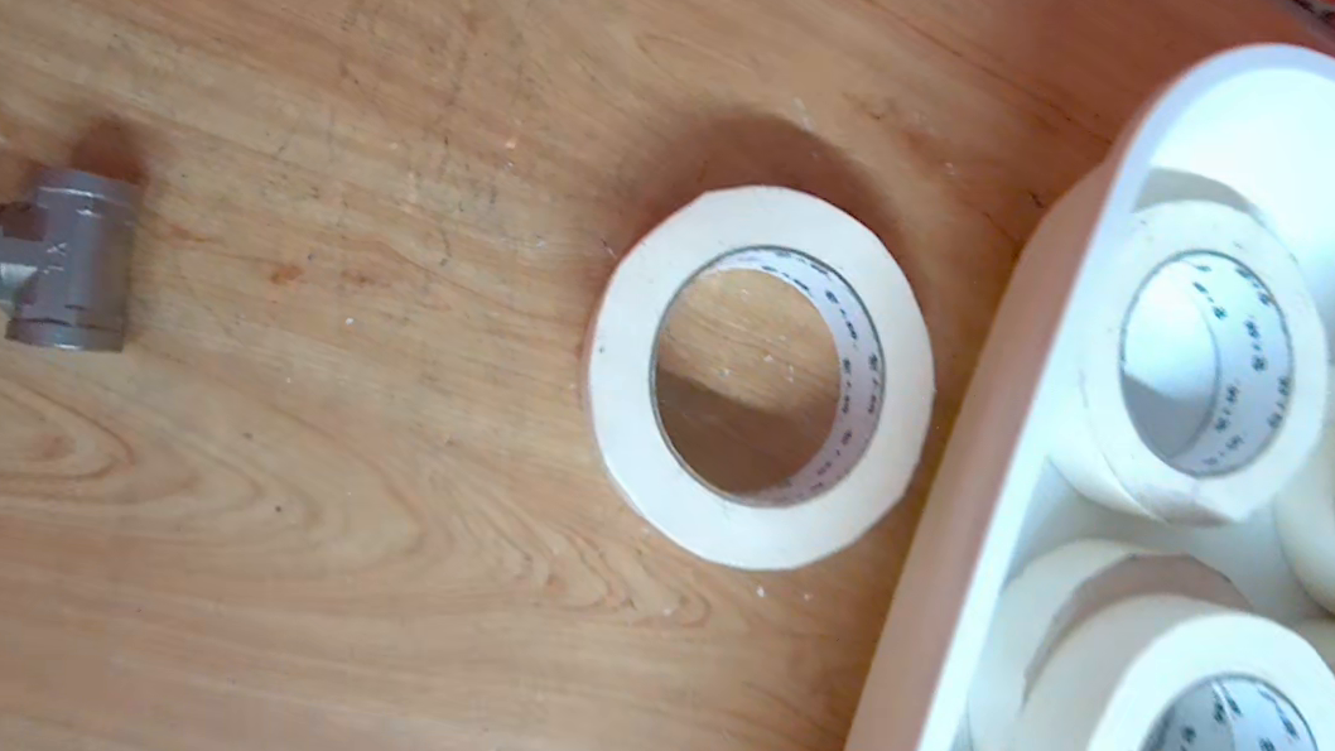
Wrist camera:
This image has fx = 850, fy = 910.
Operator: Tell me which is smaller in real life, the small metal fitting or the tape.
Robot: The small metal fitting
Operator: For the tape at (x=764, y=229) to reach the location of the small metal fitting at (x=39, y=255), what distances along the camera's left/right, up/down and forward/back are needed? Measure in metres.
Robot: 0.196 m left, then 0.015 m down, then 0.047 m back
